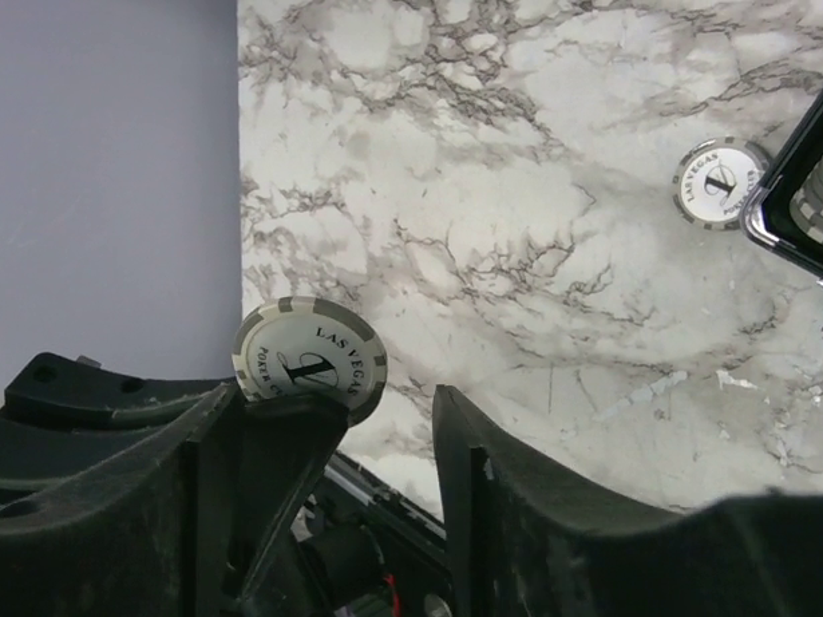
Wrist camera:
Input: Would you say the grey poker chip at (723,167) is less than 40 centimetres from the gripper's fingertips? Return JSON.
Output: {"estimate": true}
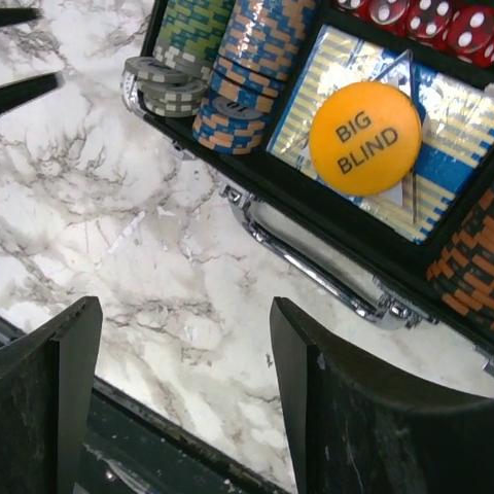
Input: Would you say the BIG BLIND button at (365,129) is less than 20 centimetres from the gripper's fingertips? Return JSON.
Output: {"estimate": true}
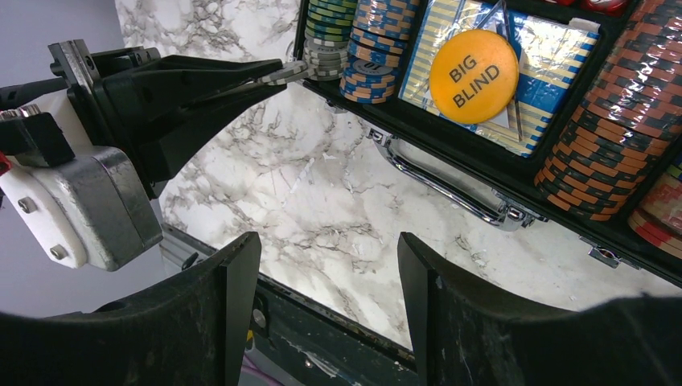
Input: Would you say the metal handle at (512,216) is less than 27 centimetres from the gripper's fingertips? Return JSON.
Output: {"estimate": true}
